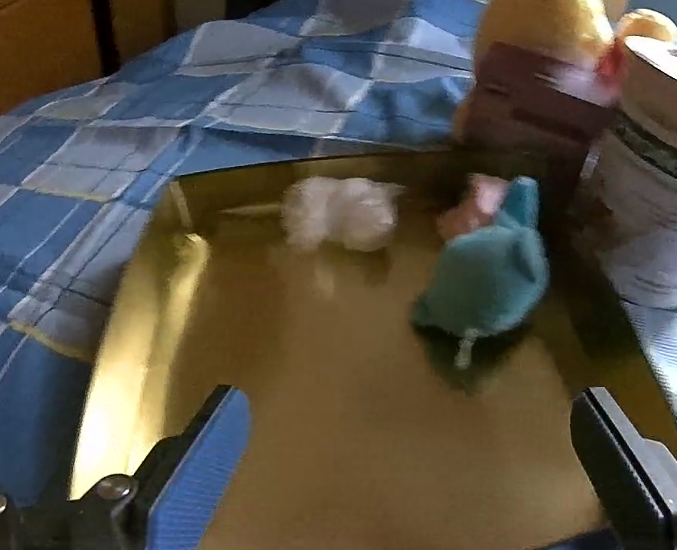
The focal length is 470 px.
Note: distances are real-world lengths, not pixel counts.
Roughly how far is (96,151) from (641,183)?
0.537m

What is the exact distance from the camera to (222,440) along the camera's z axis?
0.095m

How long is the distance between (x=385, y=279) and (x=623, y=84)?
208mm

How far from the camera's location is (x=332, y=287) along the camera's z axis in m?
0.318

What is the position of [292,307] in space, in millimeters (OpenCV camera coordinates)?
(-30, 22, 307)

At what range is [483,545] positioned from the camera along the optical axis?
0.625 ft

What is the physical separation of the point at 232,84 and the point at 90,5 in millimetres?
721

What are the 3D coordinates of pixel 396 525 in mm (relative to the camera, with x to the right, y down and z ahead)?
(24, 121, 204)

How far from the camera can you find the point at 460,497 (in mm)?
210

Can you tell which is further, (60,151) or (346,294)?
(60,151)

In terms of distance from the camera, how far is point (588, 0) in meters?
0.256

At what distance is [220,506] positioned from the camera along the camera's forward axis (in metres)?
0.215

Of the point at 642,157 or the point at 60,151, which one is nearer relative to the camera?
the point at 642,157

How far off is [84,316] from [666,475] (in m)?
0.350

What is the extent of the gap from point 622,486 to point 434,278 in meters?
0.193

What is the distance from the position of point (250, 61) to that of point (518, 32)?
0.448 m

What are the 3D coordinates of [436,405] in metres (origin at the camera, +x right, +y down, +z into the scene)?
(0.053, 0.072, 0.250)

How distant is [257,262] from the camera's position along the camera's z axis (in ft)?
1.116

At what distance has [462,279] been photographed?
0.245 metres

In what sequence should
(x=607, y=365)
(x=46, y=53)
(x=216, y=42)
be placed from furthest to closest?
(x=46, y=53)
(x=216, y=42)
(x=607, y=365)

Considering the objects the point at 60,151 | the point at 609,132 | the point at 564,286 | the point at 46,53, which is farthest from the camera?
the point at 46,53

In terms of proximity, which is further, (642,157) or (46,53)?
(46,53)

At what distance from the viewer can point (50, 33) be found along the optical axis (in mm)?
825
